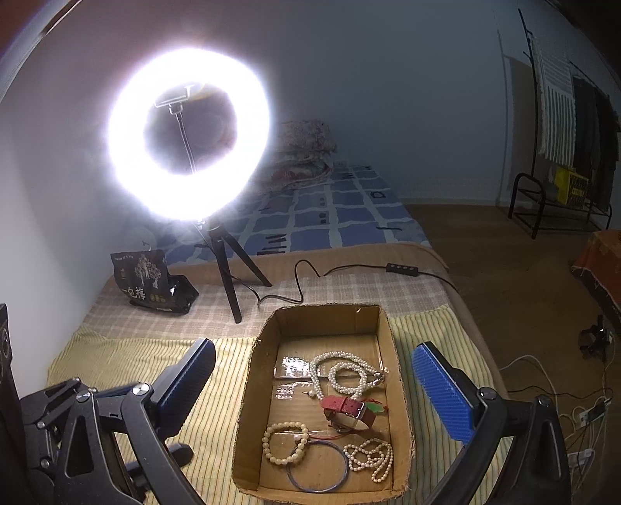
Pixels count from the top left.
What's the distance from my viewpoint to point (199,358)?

Approximately 9.2 centimetres.

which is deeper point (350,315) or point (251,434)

I'd go with point (350,315).

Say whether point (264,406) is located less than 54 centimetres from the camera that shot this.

yes

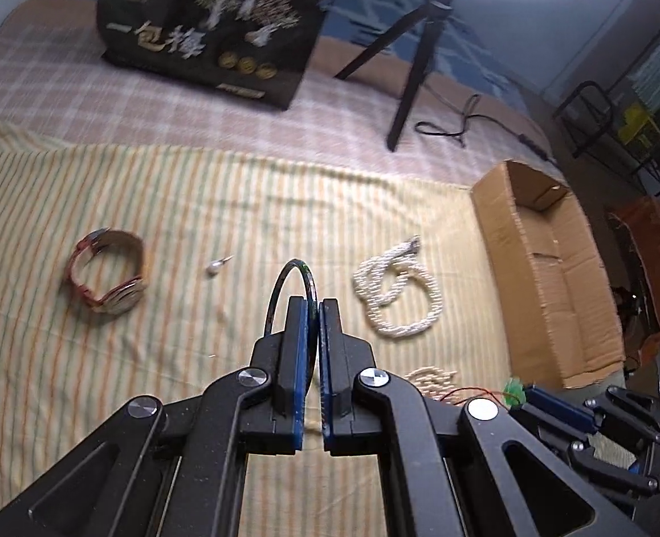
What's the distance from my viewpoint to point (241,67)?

Approximately 29.1 centimetres.

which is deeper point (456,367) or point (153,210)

I'd go with point (456,367).

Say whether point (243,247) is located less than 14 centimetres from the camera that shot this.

no

